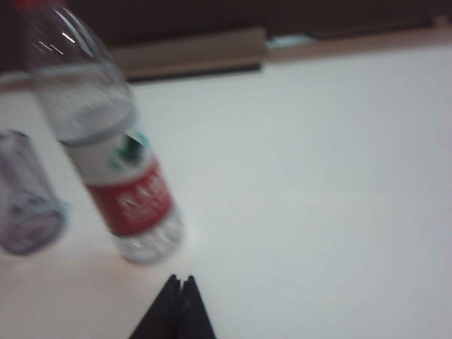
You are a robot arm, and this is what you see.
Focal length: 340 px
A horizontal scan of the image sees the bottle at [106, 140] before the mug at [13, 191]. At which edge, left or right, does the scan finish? Left
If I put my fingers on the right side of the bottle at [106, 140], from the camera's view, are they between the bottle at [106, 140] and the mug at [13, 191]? No
